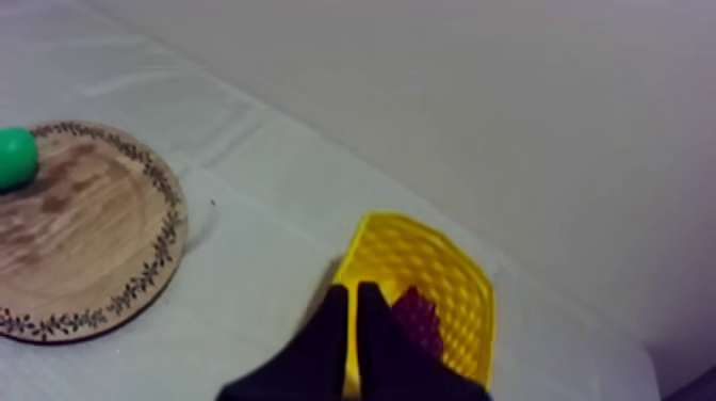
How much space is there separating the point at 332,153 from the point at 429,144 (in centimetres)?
15.4

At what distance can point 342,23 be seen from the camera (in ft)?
1.915

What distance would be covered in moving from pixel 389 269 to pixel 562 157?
1.073 ft

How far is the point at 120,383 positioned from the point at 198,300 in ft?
0.402

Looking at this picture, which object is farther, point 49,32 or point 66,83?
point 49,32

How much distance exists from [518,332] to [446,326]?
0.164 meters

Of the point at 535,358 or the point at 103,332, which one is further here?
the point at 535,358

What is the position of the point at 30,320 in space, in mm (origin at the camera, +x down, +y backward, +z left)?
(108, -274, 310)

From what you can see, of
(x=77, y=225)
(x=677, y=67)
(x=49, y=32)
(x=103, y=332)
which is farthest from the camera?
(x=49, y=32)

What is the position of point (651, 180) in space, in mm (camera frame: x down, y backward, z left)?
(-35, -565, -461)

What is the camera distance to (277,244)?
0.487m

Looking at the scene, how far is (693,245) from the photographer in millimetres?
591

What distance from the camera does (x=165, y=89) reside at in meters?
0.578

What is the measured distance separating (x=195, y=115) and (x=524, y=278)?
59.1 cm

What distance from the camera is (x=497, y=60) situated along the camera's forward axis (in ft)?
1.809

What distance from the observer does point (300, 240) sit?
1.664 feet

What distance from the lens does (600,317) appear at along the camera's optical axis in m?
0.697

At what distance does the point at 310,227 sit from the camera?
0.530 m

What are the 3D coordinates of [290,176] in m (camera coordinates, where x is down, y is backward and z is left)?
(-0.036, -0.576, 0.112)

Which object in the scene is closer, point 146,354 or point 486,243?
point 146,354

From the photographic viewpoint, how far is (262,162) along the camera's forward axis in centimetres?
56.8

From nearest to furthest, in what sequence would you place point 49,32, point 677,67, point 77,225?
point 77,225
point 677,67
point 49,32

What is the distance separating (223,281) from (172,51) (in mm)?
465
